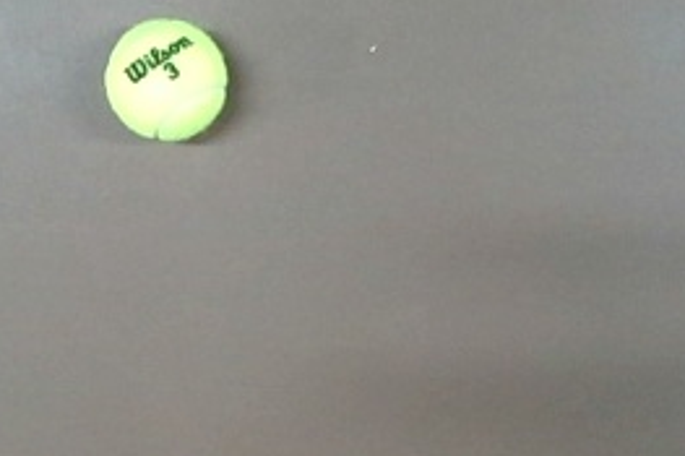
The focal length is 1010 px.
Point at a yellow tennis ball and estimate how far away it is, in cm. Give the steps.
Pixel: (167, 74)
Endpoints: (105, 79), (225, 79)
Apparent size = 225 − 105 = 120 px
True size ≈ 6.7 cm
Depth = focal length × true size / apparent size = 1010 × 6.7 / 120 = 56.4 cm
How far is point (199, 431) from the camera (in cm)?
64.7
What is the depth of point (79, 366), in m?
0.641
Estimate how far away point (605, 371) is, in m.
0.637
